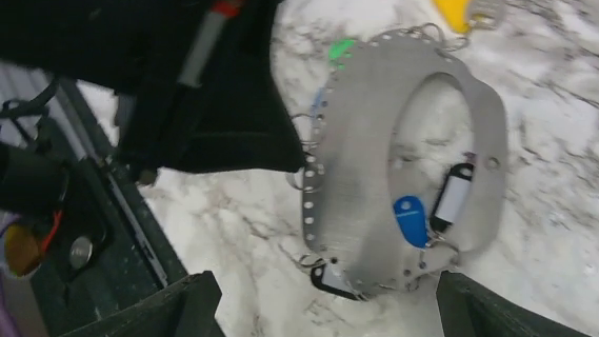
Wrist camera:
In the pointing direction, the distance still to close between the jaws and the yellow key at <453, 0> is 22.1 centimeters.
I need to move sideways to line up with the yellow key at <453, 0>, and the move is 8.5 centimeters right.
